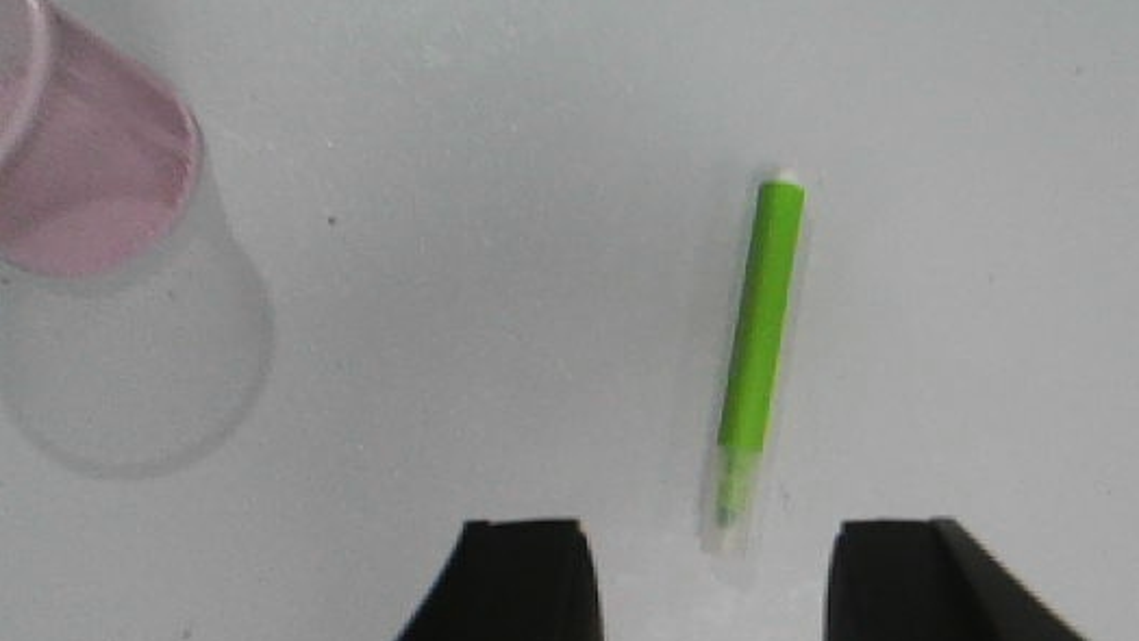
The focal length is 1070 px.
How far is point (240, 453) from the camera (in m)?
0.36
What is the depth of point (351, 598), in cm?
35.5
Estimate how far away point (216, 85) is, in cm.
37.9
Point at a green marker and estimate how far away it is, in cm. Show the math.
Position in the image: (748, 396)
Endpoints: (724, 546), (785, 177)
Apparent size = √((785 − 724)² + (546 − 177)²) = 374 px
Physical size ≈ 12.6 cm
Depth = focal length × physical size ÷ apparent size = 1070 × 12.6 ÷ 374 = 36.0 cm
